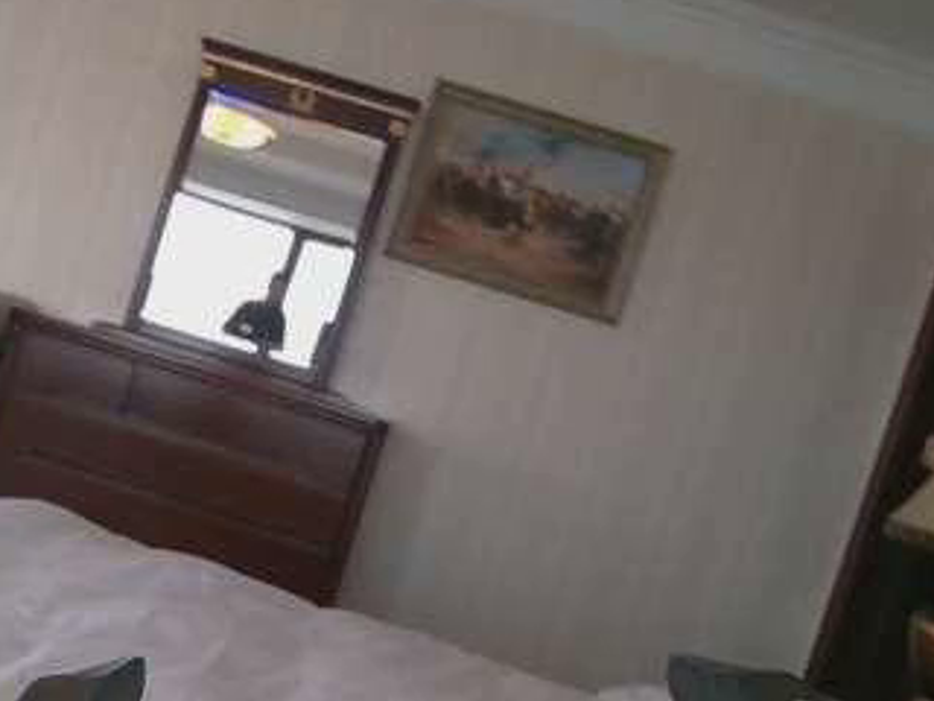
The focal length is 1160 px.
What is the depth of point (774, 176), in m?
3.696
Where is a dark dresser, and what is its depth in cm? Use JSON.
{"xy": [202, 457], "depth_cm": 331.2}
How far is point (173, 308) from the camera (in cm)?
374.7
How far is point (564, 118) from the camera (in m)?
3.705
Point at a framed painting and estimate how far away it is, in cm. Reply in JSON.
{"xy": [526, 202], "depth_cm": 371.7}
